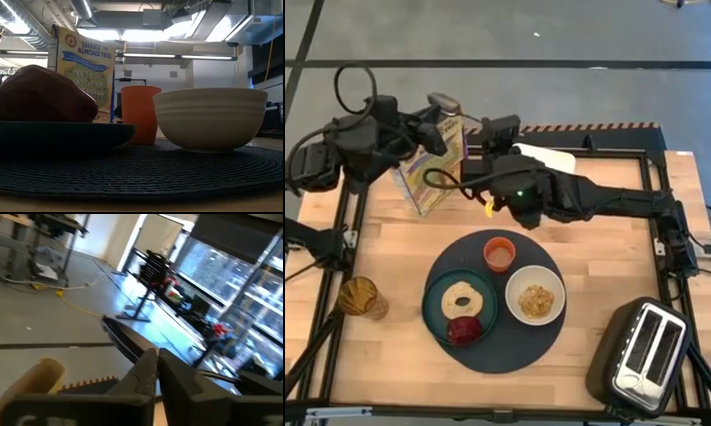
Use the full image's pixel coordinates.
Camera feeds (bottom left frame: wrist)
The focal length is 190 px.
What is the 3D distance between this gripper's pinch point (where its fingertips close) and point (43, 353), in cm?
197.4

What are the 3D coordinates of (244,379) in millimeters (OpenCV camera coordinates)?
(85, 49, 158)

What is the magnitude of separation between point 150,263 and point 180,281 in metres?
1.784

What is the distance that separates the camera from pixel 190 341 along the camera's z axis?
3.765m

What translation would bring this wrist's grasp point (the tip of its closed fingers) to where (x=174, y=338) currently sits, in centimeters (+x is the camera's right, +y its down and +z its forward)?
(59.5, 31.3, 343.0)

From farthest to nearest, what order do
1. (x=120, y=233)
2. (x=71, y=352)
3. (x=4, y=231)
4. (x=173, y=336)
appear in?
(x=120, y=233), (x=173, y=336), (x=4, y=231), (x=71, y=352)

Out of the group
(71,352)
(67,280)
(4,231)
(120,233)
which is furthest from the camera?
(120,233)

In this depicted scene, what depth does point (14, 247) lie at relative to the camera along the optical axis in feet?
7.898

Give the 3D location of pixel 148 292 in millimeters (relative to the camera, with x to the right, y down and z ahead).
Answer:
(116, -436, 3050)

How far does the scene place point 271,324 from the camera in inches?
119.56

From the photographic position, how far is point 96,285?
3940mm

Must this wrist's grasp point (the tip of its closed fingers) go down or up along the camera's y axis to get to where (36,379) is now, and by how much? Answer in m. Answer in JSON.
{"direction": "down", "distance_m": 0.054}

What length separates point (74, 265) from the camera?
169.30 inches

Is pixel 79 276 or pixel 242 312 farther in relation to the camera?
pixel 79 276

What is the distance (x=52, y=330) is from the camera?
215.1 cm

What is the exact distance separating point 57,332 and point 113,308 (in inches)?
52.77

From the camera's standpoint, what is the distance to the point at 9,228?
2.566m

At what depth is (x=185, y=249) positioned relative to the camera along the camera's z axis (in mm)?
4048

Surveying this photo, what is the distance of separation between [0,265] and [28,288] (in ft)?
1.705

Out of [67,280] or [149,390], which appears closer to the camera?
[149,390]

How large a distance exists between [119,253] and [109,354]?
3527 millimetres

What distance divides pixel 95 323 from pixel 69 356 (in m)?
0.853

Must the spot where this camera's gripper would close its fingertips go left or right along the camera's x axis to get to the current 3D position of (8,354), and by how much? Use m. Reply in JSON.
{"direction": "left", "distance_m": 1.163}

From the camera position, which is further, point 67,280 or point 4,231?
point 67,280

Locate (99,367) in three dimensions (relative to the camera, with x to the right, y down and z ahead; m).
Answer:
(-0.445, 0.507, 2.022)

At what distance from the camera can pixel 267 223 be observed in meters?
2.997

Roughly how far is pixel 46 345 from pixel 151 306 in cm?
284.9
